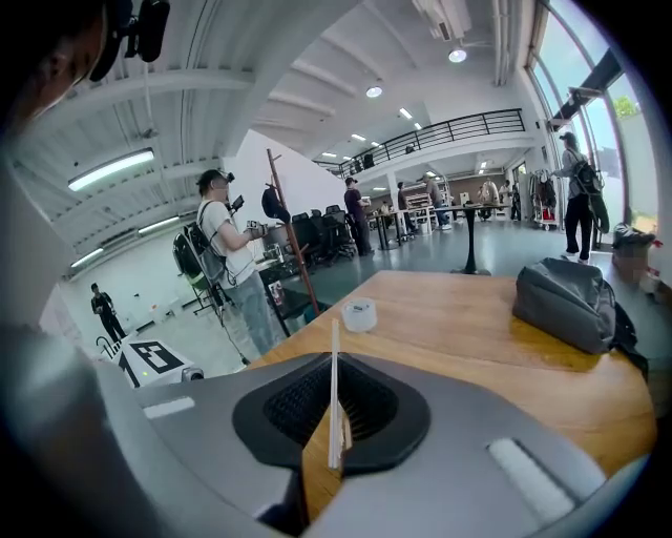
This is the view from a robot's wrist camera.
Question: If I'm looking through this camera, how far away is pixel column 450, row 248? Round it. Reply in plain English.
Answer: Somewhere near 2.4 m.

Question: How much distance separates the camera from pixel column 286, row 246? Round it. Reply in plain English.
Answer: I'd estimate 2.7 m.

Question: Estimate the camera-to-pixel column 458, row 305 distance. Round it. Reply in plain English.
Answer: 0.4 m, roughly.

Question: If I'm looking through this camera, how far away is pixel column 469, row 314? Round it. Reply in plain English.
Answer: Pixel column 469, row 314 sits about 0.4 m away.

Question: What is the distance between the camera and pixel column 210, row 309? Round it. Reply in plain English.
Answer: It's roughly 3.1 m from the lens.

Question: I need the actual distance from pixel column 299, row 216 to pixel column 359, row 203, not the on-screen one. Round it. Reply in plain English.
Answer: Somewhere around 1.2 m.

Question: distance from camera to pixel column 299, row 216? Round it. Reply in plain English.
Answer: The depth is 2.9 m.

